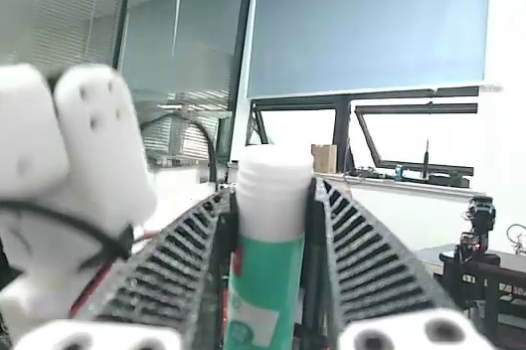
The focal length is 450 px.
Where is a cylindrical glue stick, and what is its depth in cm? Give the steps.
Location: (265, 280)
Endpoints: (235, 250), (302, 256)
Apparent span = sqrt((302 - 235)^2 + (256 - 250)^2) = 67 px
Physical span: about 1.9 cm
Distance = focal length * physical span / apparent span = 450 * 1.9 / 67 = 12.8 cm
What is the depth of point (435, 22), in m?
2.379
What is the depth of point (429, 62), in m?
2.373
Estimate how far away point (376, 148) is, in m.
2.564
